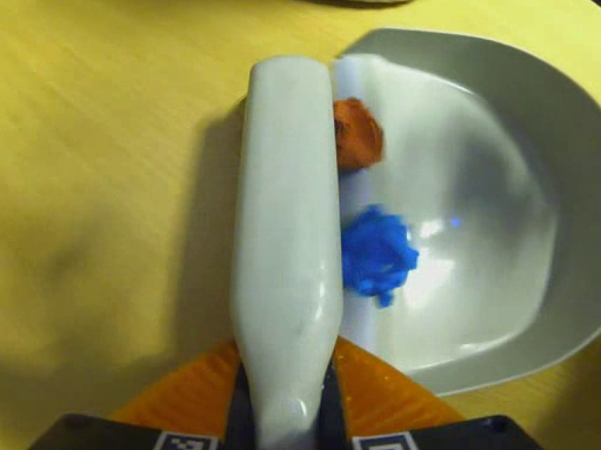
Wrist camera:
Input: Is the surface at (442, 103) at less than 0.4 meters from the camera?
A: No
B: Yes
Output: B
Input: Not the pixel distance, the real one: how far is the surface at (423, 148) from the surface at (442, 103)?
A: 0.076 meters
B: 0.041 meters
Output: B
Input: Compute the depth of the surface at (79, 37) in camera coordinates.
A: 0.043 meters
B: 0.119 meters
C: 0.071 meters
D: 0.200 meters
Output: D
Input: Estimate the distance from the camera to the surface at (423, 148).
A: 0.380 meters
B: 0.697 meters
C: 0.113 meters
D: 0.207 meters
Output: D
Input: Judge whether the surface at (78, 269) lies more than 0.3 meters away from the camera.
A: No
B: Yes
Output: A
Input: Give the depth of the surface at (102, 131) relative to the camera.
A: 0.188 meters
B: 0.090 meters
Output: A
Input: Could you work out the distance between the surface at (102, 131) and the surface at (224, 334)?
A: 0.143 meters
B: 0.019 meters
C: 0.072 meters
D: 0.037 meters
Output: A
